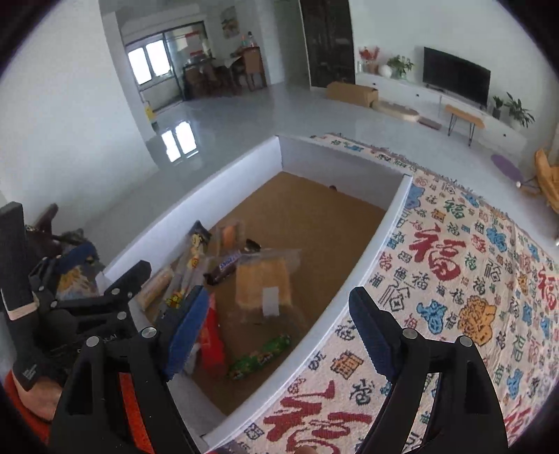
the spot at pixel x=128, y=88 or the spot at pixel x=232, y=50 farther away ... spot at pixel x=232, y=50
sensor-to-spot at pixel x=351, y=105 distance (cm) ... 228
the spot at pixel x=360, y=298 vs the spot at pixel x=371, y=373 farther ... spot at pixel x=371, y=373
the spot at pixel x=220, y=279 depth estimate (cm) ... 34
depth at the spot at pixel x=212, y=201 (cm) ... 40
